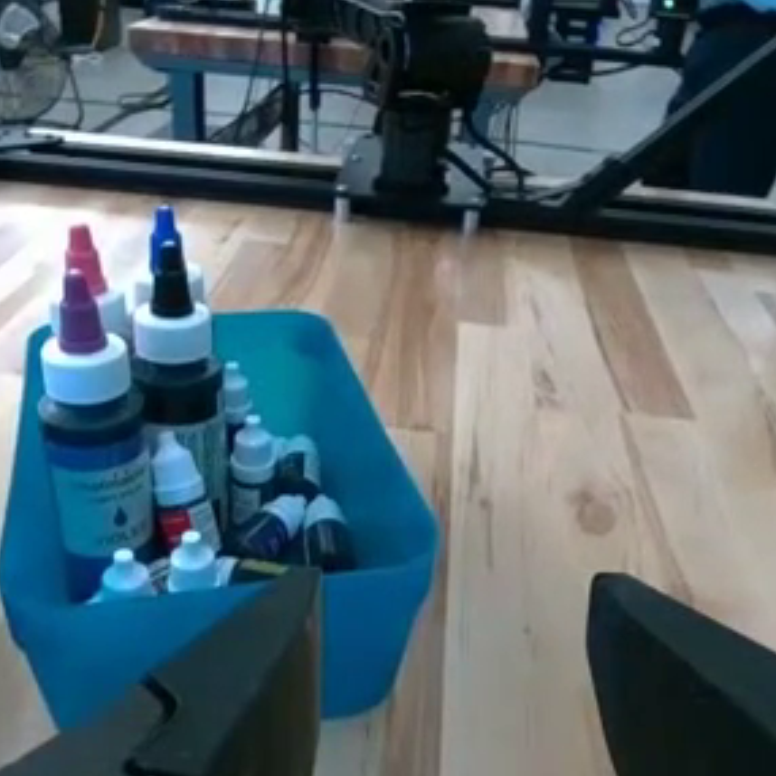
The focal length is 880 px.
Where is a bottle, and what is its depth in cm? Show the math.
Position in the image: (93, 405)
Edges: (43, 442), (142, 425)
Apparent size = √((142 − 43)² + (442 − 425)²) = 100 px
Actual size ≈ 3.1 cm
Distance from the camera = focal length × actual size / apparent size = 880 × 3.1 / 100 = 27.3 cm
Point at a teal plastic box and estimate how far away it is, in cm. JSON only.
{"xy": [93, 647], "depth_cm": 23.5}
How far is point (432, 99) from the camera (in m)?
0.703
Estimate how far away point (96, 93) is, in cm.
400.9
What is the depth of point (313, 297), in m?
0.595
